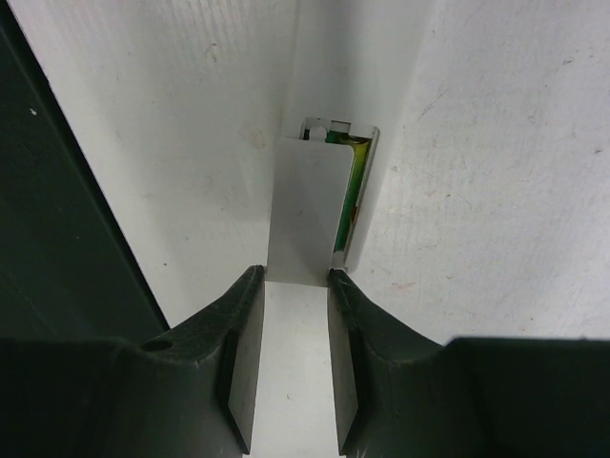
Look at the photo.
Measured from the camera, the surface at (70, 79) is 12.6 cm away.
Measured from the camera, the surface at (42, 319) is 20.3 cm away.
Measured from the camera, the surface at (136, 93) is 12.9 cm away.
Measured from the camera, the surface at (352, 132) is 11.3 cm away.
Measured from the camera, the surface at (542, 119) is 13.1 cm away.
